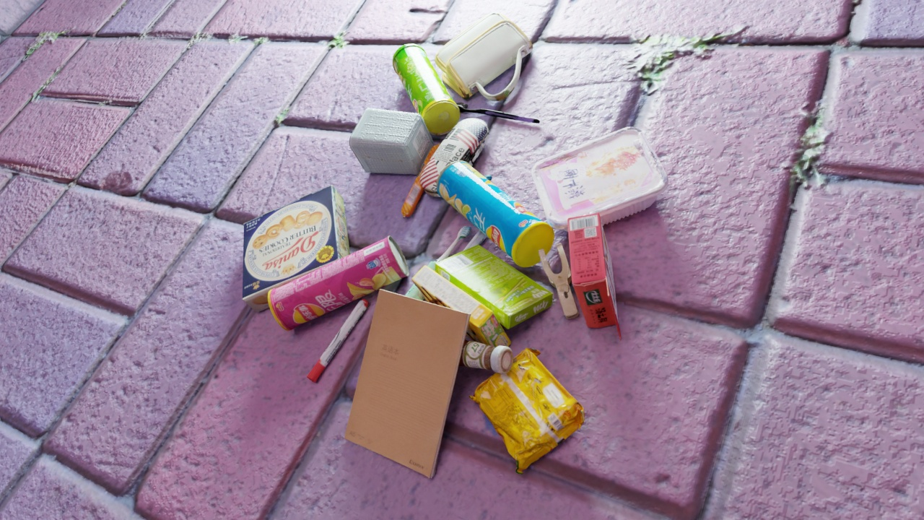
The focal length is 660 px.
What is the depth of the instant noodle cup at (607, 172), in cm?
96.3
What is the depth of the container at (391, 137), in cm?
116.2
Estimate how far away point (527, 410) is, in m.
0.795
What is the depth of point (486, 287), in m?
0.917
